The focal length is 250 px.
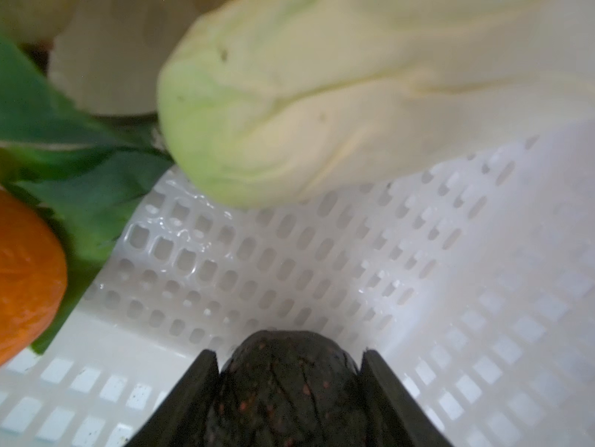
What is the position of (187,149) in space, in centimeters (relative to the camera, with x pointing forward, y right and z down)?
(5.3, -2.4, -1.5)

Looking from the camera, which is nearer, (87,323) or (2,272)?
(2,272)

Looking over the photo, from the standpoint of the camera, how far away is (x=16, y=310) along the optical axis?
64mm

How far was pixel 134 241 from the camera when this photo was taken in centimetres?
9.9

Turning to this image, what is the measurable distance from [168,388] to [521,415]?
0.482ft

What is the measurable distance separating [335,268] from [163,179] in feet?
0.262

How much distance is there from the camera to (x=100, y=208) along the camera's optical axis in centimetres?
7.2

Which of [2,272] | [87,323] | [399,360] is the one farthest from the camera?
[399,360]

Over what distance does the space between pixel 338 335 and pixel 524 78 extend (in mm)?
114

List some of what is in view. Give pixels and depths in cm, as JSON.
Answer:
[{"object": "pale vegetable", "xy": [281, 116], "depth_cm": 4.9}, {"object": "dark eggplant", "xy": [289, 399], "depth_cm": 7.0}, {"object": "green leaf", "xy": [88, 185], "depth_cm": 6.5}, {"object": "basket", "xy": [319, 271], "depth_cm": 11.4}]

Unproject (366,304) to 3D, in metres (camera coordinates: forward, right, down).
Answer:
(0.124, 0.034, 0.037)

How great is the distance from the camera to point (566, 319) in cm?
8.7

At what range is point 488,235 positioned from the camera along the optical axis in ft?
0.392

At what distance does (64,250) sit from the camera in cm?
7.8

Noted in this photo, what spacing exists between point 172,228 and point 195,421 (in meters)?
0.062

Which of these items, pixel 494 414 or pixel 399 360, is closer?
pixel 494 414

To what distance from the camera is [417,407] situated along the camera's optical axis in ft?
0.222

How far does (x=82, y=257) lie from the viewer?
8.3cm
